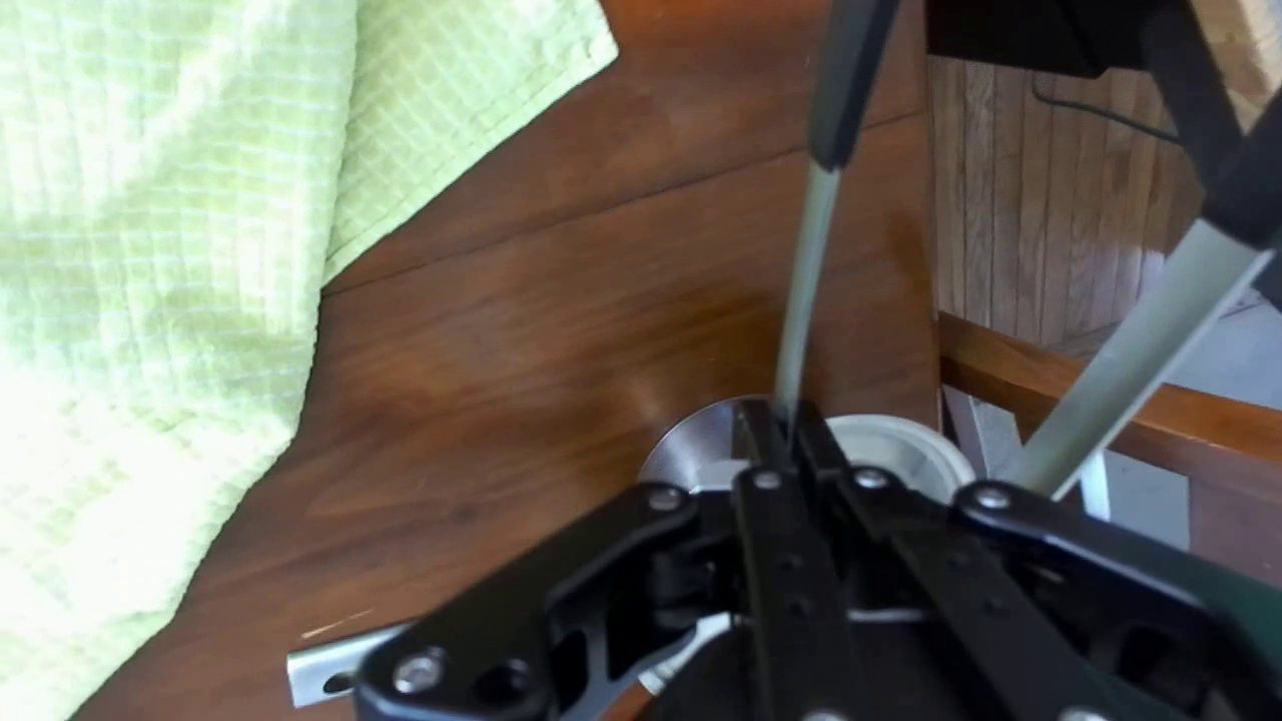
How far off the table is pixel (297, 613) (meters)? 0.00
